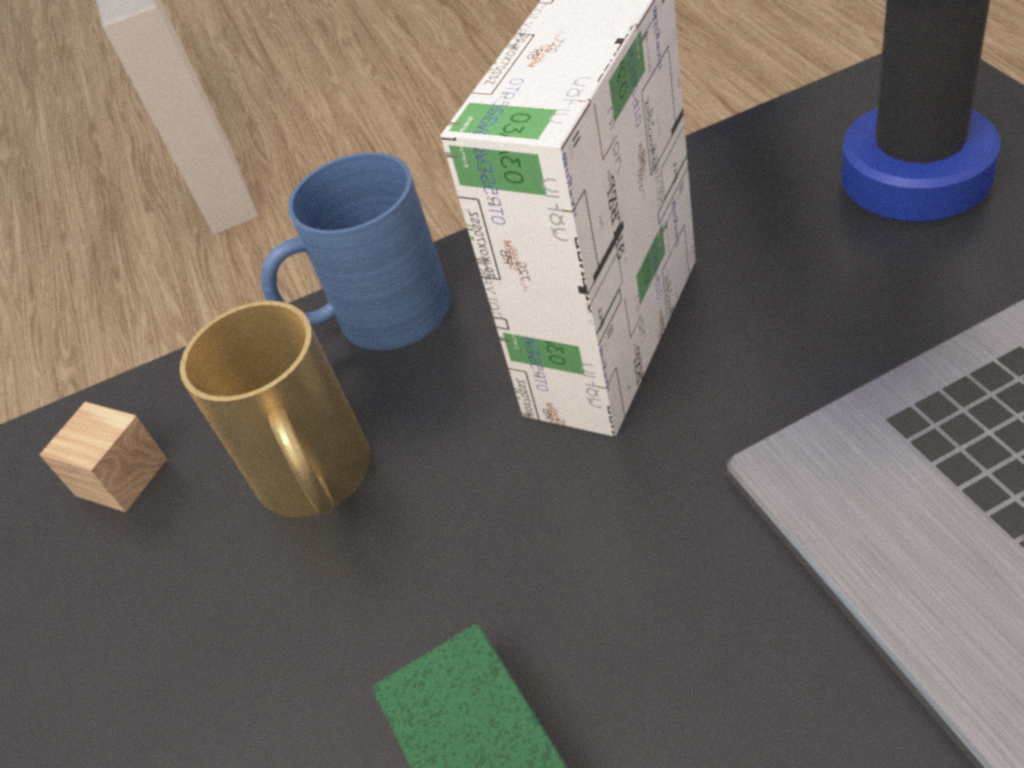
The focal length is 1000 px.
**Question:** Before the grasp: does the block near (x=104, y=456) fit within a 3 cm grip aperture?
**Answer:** No.

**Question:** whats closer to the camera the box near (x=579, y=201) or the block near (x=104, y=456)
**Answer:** box

